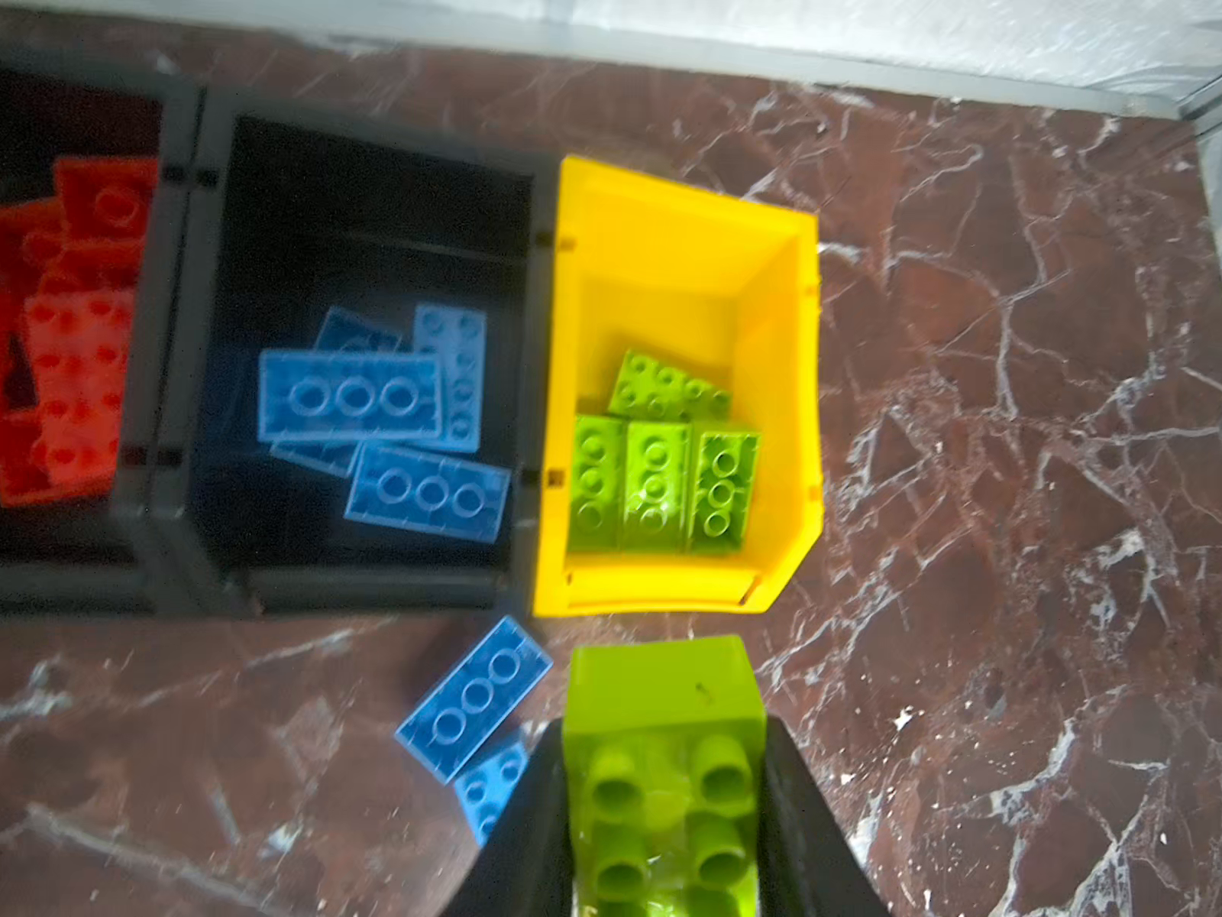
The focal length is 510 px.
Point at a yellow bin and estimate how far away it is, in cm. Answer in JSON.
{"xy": [683, 269], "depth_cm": 27.9}
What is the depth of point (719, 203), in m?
0.23
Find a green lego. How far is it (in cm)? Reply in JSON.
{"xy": [663, 714], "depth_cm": 8.2}
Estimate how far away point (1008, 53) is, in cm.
40.9
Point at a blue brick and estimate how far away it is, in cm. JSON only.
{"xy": [489, 682], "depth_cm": 23.8}
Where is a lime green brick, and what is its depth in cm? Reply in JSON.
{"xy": [657, 444], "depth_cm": 26.0}
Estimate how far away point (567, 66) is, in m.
0.30
